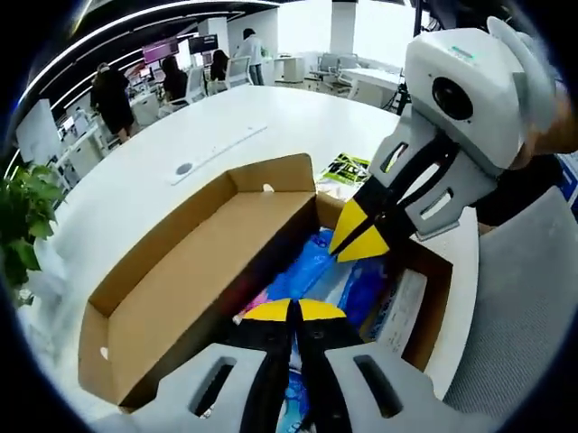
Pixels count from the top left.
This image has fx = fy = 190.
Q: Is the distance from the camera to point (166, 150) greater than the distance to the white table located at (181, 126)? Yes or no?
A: No
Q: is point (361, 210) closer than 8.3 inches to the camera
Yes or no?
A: Yes
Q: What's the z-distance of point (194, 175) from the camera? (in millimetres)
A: Estimated at 347 millimetres.
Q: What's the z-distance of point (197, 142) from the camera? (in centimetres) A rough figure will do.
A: 44 centimetres from the camera.
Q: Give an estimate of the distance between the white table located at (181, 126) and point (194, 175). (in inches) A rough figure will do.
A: My estimate is 14 inches.
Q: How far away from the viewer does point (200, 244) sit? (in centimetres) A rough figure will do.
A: The depth is 19 centimetres.
